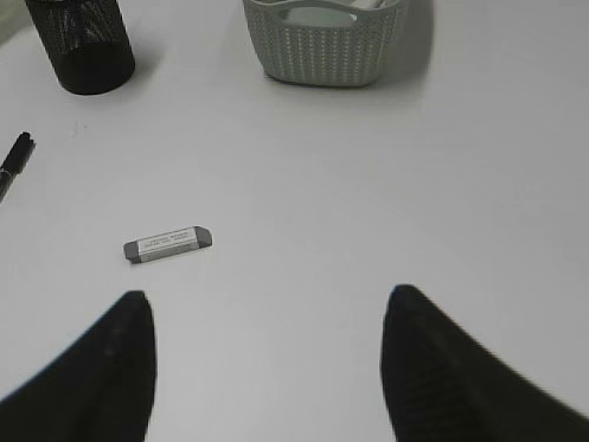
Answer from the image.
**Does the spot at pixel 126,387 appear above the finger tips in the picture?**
No.

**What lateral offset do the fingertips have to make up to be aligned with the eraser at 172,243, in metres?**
0.068 metres to the left, roughly.

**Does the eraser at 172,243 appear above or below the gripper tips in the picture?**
In the picture, the eraser at 172,243 is above the gripper tips.

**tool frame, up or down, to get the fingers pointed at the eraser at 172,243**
It's down in the gripper's frame.

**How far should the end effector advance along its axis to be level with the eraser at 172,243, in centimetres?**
Around 28.7 centimetres forward.

